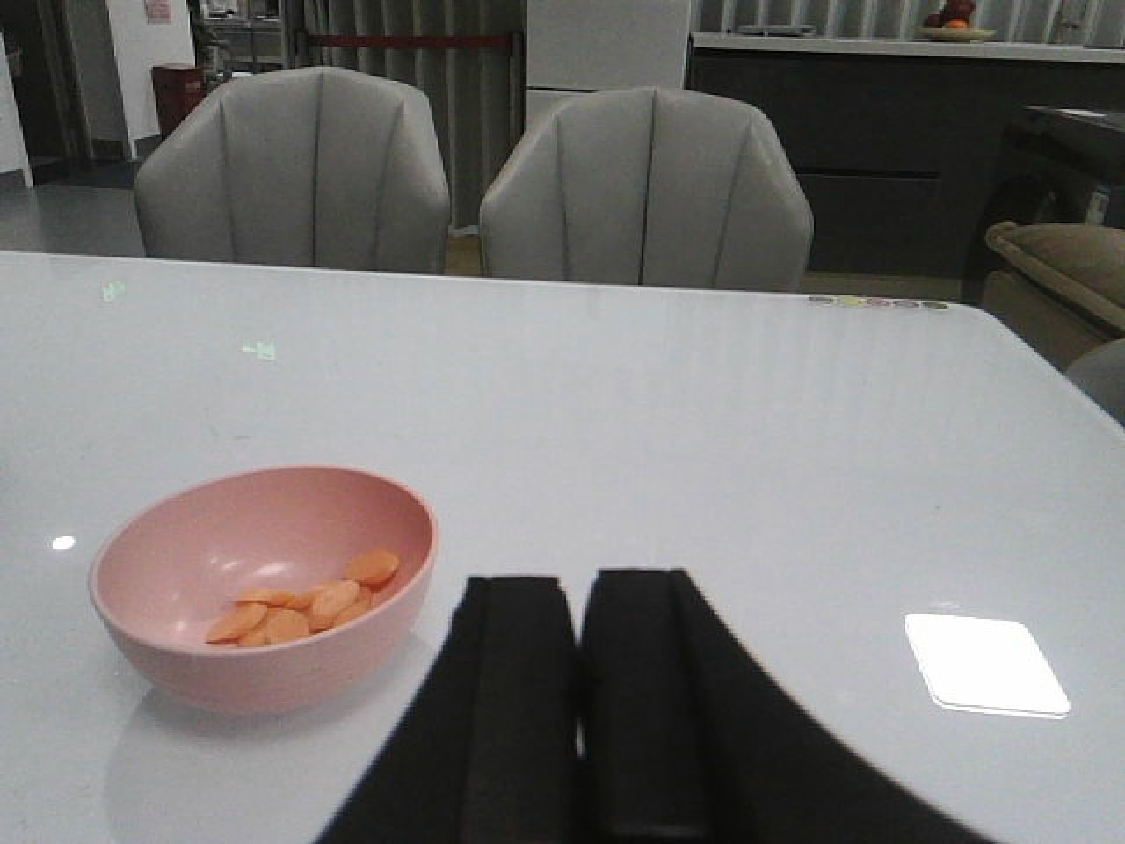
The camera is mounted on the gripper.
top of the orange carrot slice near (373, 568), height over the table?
~2.9 centimeters
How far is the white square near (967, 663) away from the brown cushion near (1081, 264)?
~120.8 centimeters
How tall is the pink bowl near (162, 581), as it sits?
~6.1 centimeters
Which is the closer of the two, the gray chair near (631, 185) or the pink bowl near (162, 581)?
the pink bowl
